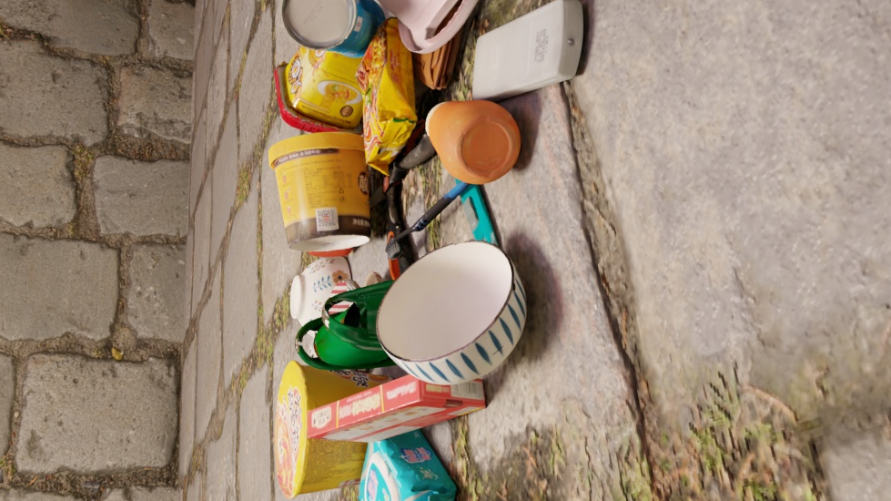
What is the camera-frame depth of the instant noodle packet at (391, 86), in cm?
85.2
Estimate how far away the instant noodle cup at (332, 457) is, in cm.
86.9
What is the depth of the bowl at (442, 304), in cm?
64.1
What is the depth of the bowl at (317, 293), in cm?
108.9
